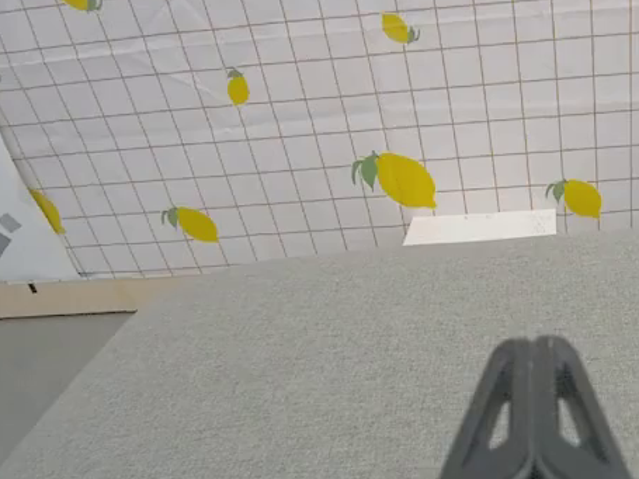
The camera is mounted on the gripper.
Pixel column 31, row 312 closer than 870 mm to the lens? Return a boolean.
False
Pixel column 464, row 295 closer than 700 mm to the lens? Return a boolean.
True
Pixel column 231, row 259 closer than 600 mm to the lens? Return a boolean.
False
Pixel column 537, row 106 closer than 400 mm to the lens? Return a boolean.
False
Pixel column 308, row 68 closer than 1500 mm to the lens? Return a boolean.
True
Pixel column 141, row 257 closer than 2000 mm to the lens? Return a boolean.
True
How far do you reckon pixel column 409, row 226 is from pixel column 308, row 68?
Estimated: 266 mm.
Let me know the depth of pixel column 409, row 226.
It's roughly 1064 mm from the lens.
